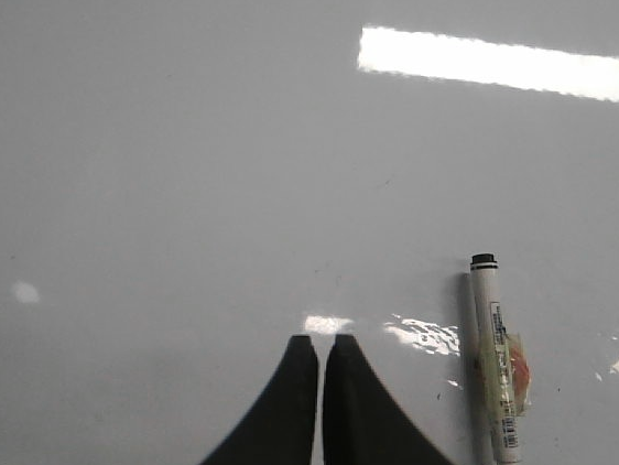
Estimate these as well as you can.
Operator: Point (68, 400) — depth?
Robot: 312mm.
Operator: In terms of distance from the camera, does point (258, 34) exceed point (126, 389)?
Robot: Yes.
Operator: the depth at point (531, 403)?
Robot: 322mm.
